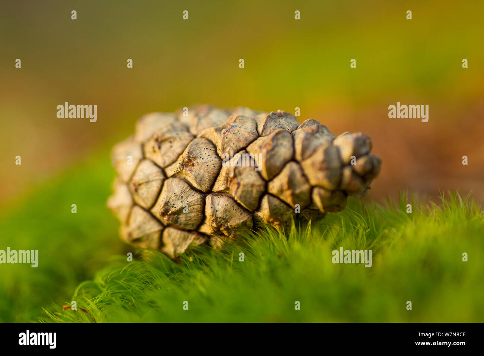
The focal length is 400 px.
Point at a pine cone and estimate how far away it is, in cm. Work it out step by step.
Pixel: (231, 175)
Opposite edges: (113, 187), (378, 158)
Size in pixels = sqrt((378 - 113)^2 + (187 - 158)^2) = 267 px
Real size ≈ 4.8 cm
Distance from the camera = focal length * real size / size in pixels = 400 * 4.8 / 267 = 7.2 cm
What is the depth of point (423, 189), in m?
0.096
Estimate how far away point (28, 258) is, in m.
0.093
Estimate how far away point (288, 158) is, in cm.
6.4
